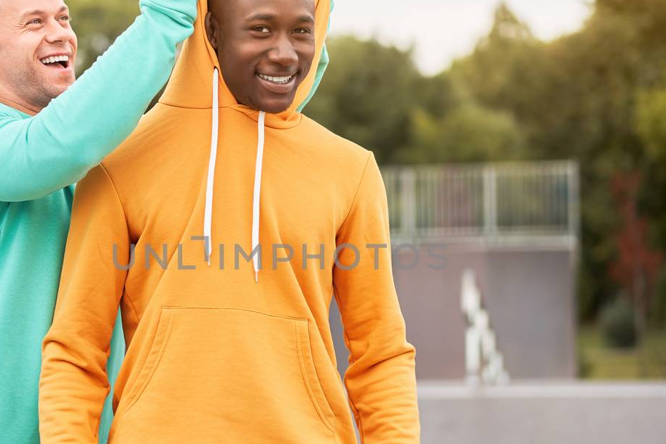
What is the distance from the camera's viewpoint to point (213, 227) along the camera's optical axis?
6.35 feet

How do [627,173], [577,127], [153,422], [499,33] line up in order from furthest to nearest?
[499,33] > [577,127] > [627,173] > [153,422]

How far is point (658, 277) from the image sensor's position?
1448 inches

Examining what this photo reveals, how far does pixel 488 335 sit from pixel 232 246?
7.24 metres

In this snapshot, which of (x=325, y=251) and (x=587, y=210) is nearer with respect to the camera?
(x=325, y=251)

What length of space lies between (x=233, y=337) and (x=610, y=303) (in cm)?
3494

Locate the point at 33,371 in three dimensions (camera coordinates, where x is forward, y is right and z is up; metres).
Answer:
(2.11, -0.56, -0.28)

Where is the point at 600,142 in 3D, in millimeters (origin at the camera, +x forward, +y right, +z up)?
(38114, 8728, 2592)

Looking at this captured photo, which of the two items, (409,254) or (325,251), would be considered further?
(409,254)

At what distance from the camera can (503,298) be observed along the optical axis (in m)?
19.1

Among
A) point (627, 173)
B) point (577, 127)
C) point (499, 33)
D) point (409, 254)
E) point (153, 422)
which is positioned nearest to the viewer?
point (153, 422)

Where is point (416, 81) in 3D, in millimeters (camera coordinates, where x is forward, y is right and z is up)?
(42511, 3053, 5162)

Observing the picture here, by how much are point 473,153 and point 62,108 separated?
3731 centimetres

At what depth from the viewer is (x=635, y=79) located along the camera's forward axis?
108ft

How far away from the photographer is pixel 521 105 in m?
45.7

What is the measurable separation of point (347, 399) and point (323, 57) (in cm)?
68

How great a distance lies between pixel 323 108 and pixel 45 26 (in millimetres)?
37478

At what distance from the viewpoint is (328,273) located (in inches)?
80.2

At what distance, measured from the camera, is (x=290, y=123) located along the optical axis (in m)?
2.05

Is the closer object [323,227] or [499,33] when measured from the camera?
[323,227]

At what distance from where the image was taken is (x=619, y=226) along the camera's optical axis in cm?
3620

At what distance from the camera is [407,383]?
2.05 meters

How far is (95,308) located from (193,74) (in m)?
0.45
